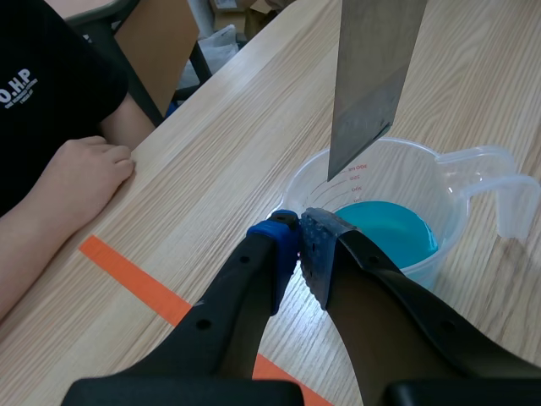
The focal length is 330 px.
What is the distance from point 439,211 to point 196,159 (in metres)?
0.263

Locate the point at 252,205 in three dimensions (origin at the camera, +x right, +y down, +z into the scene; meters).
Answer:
(-0.019, -0.003, 0.308)

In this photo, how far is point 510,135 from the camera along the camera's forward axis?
0.910 feet

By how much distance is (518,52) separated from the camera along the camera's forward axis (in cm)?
33.8

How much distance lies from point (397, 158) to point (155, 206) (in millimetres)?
245

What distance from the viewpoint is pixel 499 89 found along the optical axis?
0.314 metres

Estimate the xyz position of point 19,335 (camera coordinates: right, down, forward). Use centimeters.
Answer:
(-22.4, 11.1, 28.9)

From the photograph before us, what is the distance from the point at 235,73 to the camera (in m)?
0.470

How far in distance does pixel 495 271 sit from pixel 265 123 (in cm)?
26.5

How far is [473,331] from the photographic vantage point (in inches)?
2.56

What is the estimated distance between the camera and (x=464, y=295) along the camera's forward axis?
211 mm

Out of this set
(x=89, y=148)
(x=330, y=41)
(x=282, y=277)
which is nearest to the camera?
(x=282, y=277)

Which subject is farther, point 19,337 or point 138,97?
point 138,97

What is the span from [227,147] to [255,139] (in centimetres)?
3.3

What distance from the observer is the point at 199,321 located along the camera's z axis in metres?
0.068

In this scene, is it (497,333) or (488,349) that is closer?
(488,349)

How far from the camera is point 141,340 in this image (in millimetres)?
255

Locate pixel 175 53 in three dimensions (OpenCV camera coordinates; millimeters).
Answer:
(-381, -609, 1289)

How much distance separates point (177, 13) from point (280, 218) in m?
1.451

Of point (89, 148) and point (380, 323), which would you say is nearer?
point (380, 323)

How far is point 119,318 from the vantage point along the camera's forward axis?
272 millimetres

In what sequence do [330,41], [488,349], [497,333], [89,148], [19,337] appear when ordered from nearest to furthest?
[488,349]
[497,333]
[19,337]
[89,148]
[330,41]

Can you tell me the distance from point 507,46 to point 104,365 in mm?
487
